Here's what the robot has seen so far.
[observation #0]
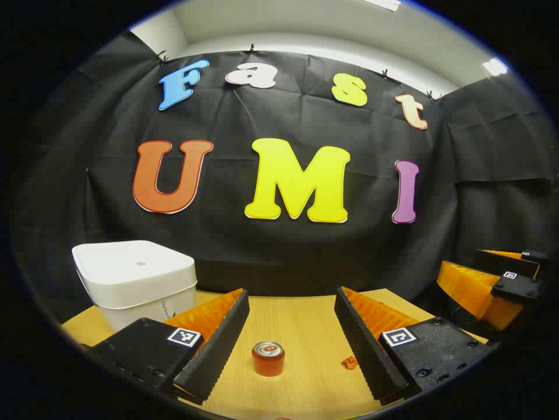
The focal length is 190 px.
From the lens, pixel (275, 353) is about 0.258 meters away.
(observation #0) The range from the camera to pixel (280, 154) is 0.572 meters.
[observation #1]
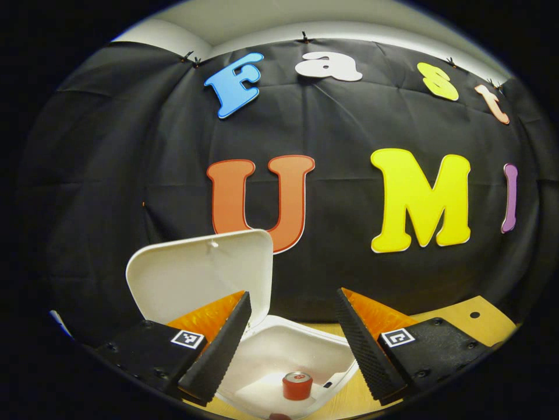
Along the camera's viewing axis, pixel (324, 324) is 0.489 meters out.
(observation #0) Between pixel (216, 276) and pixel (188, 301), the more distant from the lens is pixel (216, 276).
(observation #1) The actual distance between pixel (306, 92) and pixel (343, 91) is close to 0.112 meters.
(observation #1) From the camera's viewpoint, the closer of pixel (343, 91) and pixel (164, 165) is pixel (343, 91).
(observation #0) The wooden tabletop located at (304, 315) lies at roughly 0.496 meters from the camera.
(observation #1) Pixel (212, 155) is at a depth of 0.498 meters.
